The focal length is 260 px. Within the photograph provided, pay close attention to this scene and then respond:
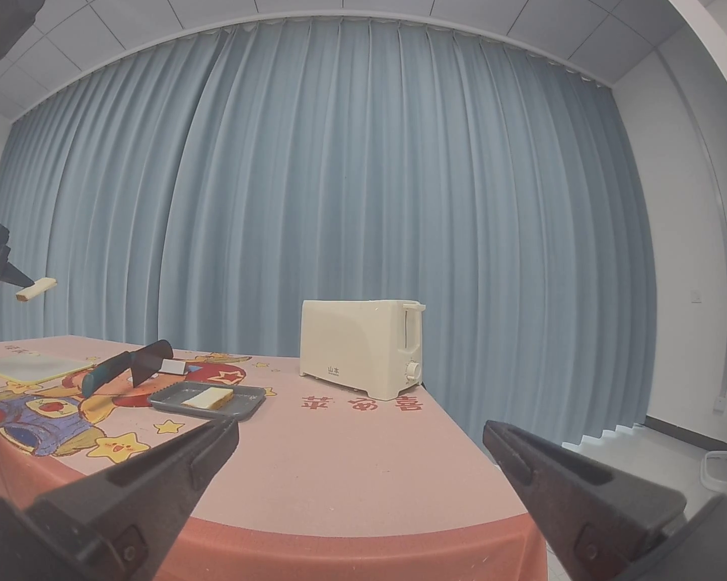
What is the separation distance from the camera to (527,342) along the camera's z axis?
1.264m

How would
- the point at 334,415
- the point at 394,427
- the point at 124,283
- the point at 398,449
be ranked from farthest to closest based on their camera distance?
the point at 124,283
the point at 334,415
the point at 394,427
the point at 398,449

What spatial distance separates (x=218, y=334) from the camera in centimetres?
121.3

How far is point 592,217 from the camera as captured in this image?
129.9 centimetres

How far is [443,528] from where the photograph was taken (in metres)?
0.137

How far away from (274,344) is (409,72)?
1.746 m

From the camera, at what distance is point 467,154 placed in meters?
1.302

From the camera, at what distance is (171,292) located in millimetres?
1145

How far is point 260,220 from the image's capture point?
3.983 feet

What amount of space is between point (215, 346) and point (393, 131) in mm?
1459

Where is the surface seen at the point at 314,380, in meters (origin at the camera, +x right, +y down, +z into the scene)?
(-0.097, 0.179, 0.500)

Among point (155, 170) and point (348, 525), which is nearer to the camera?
point (348, 525)

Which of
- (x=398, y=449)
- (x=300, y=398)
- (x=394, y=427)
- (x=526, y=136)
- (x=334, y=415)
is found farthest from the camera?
(x=526, y=136)

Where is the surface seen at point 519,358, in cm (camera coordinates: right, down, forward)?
(83.6, 36.4, 125.9)

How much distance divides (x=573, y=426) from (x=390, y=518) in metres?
1.852

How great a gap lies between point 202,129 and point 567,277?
225.6cm

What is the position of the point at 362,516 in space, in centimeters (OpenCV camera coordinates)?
(0.0, 16.4, 15.3)

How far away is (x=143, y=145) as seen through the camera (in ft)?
3.907

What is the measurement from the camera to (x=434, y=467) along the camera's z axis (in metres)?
0.217

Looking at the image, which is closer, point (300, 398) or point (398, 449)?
point (398, 449)

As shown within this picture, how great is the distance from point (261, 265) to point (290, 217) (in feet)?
0.907

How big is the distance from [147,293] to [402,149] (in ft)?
5.031

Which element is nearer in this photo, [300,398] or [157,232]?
[300,398]
